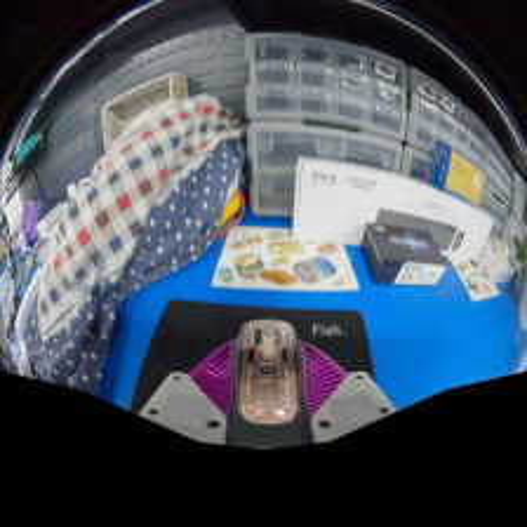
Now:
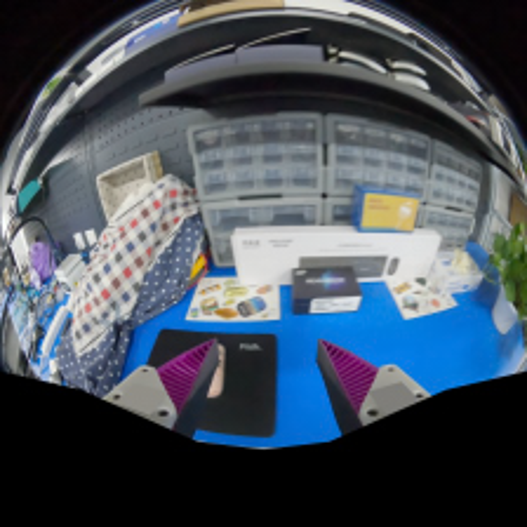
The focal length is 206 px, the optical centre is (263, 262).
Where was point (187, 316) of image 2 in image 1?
[213, 280]
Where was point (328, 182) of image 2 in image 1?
[410, 129]
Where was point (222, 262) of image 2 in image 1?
[263, 208]
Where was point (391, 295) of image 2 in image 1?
[457, 273]
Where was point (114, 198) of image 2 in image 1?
[119, 132]
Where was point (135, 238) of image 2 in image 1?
[145, 153]
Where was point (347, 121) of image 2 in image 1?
[427, 80]
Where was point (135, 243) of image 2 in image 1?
[144, 159]
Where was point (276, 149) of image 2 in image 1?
[358, 77]
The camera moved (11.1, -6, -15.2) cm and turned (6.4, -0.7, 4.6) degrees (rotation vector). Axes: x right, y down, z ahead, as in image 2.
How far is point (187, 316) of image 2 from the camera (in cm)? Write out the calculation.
Same point in image 1: (213, 280)
Lens distortion: too large to triangulate
Depth ≈ 44.5 cm
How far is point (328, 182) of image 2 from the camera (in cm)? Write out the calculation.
Same point in image 1: (410, 129)
Lens distortion: too large to triangulate
Depth ≈ 41.0 cm
